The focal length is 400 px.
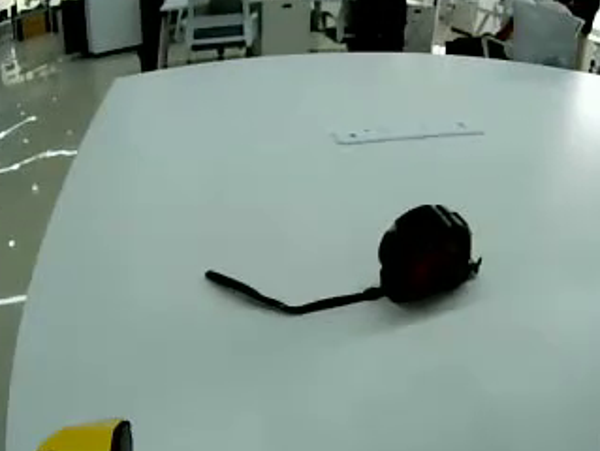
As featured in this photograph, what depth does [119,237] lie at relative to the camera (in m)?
0.44

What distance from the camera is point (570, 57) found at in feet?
4.69

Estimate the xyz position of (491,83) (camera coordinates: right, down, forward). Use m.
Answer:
(0.500, -0.390, 0.937)

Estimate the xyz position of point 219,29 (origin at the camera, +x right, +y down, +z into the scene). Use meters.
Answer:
(-0.678, -1.470, 2.756)

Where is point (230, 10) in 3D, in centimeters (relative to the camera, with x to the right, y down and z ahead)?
(-59.7, -159.9, 269.0)

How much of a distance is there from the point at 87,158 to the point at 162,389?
1.508ft

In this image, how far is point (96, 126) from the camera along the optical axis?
2.291ft

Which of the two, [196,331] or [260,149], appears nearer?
[196,331]

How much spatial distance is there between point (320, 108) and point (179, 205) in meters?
0.36

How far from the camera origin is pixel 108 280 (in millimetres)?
388

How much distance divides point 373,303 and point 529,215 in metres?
0.27

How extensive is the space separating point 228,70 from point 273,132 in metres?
0.41

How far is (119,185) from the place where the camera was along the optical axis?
1.740 feet

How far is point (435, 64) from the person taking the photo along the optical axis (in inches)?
40.87

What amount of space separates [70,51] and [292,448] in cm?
619.3

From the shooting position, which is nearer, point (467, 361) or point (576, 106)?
point (467, 361)

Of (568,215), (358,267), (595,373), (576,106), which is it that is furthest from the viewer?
(576,106)

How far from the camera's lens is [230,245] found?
0.43 m

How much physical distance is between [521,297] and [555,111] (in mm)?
706

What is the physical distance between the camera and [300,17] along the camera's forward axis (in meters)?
3.30

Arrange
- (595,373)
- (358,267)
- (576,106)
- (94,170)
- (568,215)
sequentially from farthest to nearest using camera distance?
1. (576,106)
2. (94,170)
3. (568,215)
4. (358,267)
5. (595,373)

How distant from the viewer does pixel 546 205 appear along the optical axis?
481mm

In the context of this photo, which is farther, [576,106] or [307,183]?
[576,106]
